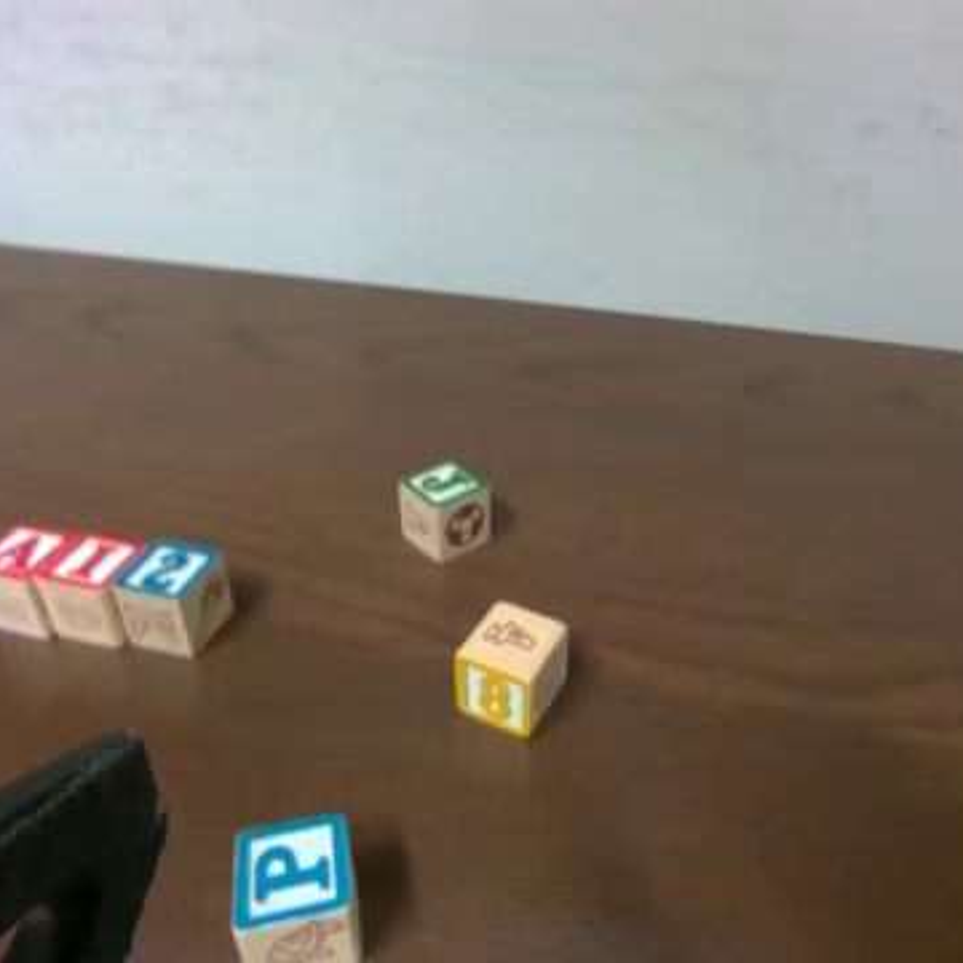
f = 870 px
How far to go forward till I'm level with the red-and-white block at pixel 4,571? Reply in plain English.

Around 20.8 cm forward.

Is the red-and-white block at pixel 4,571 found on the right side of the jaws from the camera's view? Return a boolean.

False

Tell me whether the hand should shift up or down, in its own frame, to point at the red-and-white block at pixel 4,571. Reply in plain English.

The gripper should go down.

